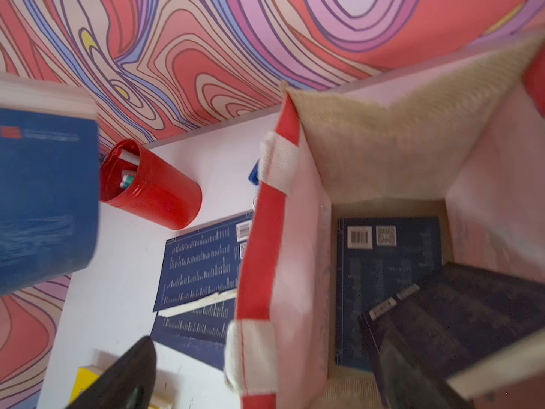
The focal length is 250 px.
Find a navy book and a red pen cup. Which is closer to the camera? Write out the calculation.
Navy book: at (468, 311), depth: about 19.4 cm
Red pen cup: at (163, 197), depth: about 44.7 cm
Comparison: 19.4 < 44.7
Closer to the camera: navy book
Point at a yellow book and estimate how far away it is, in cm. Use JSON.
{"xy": [88, 373], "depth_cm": 44.4}
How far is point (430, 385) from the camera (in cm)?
6.7
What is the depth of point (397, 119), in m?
0.19
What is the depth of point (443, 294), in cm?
24.1
